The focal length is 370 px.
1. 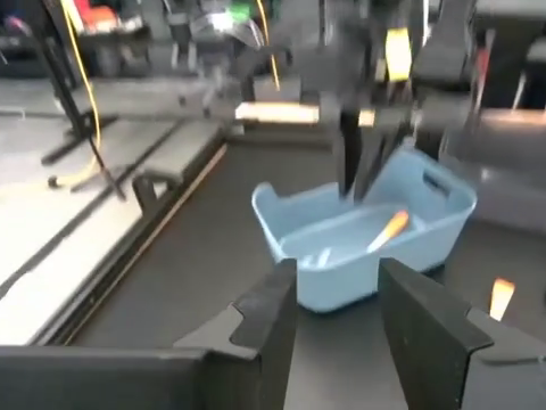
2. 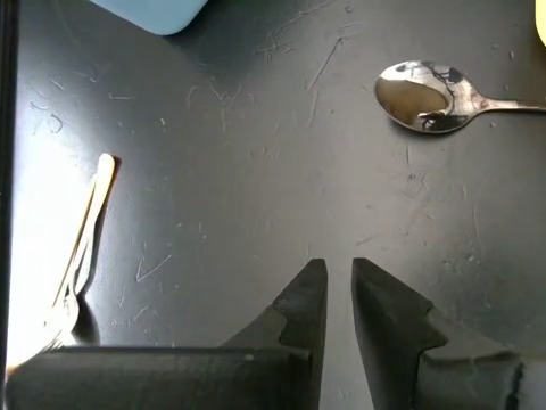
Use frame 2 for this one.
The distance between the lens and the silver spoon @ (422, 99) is 182 mm.
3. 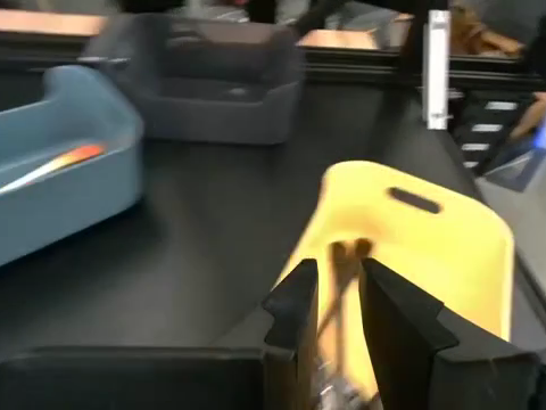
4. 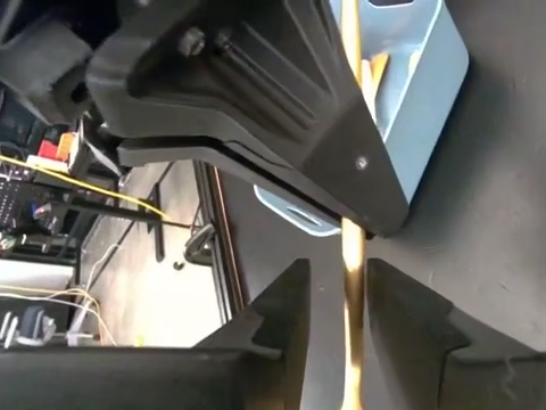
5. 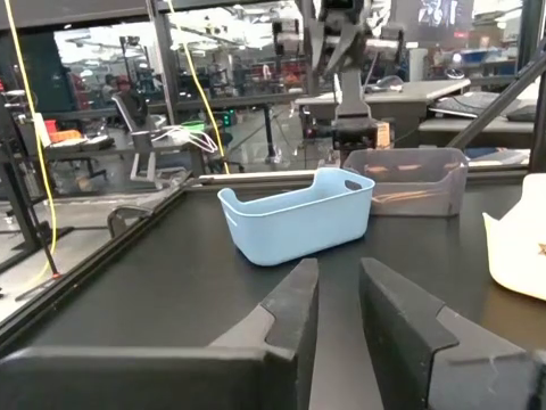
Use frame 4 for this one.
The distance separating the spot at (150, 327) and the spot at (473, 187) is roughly 2878 mm.
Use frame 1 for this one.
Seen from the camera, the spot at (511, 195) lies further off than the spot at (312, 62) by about 105 mm.
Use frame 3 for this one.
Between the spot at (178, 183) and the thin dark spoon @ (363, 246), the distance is 191 mm.
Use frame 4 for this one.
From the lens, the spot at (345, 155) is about 99 mm away.
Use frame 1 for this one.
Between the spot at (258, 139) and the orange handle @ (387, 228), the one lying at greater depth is the spot at (258, 139).
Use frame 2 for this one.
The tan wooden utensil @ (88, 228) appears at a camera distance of 319 mm.
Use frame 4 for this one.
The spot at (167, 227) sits 2950 mm from the camera.
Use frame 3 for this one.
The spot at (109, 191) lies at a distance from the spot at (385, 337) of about 285 mm.
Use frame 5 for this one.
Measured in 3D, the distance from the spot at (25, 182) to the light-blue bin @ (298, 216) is 3190 mm.
